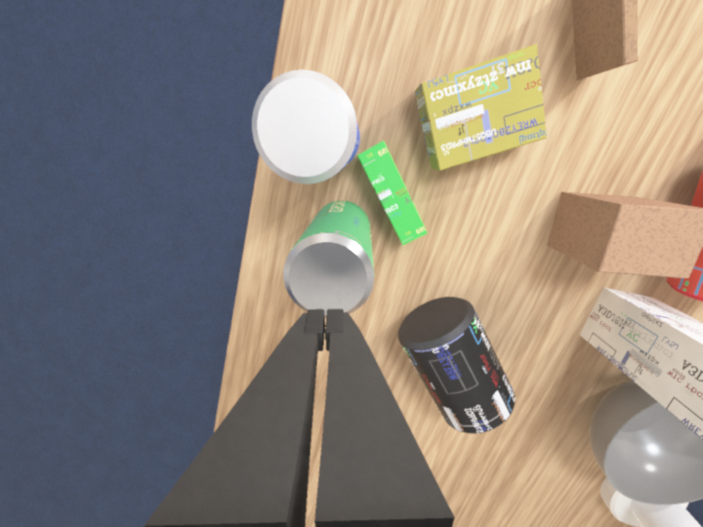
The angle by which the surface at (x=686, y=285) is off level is 84 deg.
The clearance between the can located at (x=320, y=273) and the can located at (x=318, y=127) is 0.027 metres.
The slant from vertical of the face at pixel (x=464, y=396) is 81 deg.
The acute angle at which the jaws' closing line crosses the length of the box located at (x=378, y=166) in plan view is 62 deg.
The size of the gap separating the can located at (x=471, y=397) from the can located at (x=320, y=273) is 0.081 metres.
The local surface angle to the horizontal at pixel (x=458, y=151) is 0 deg.
